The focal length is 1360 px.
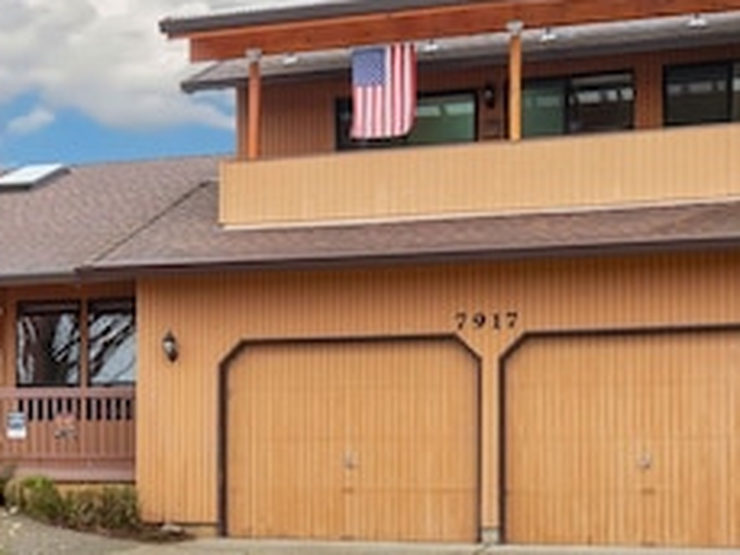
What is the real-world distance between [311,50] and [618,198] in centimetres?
374

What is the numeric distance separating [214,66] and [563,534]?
769 centimetres

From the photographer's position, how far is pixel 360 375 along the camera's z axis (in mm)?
14414

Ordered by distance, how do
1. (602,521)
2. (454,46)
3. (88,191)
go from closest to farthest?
(602,521), (454,46), (88,191)

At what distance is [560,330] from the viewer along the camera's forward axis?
1393cm

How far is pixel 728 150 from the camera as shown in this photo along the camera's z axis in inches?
566

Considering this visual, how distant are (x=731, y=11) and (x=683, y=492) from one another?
16.1ft

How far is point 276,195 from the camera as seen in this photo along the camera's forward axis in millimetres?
15501

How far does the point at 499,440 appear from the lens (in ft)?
45.8

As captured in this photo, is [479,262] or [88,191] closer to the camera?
[479,262]

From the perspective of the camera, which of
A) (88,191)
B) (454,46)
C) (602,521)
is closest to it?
(602,521)

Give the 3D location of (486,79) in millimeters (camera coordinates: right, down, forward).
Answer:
(1347, -2357, 16590)

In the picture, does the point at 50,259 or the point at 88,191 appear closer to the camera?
the point at 50,259

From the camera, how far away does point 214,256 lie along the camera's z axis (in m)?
14.6

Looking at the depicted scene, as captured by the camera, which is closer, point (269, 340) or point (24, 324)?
point (269, 340)

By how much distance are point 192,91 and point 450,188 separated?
4540mm

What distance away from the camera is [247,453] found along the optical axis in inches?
574

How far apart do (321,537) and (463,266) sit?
126 inches

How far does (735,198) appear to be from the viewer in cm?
1429

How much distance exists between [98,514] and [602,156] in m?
6.59

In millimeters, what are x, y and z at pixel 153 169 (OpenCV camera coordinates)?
(-3353, -1674, 20834)

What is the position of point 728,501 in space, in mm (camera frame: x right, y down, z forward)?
(3382, 2150, 13361)

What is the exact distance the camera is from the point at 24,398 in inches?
640
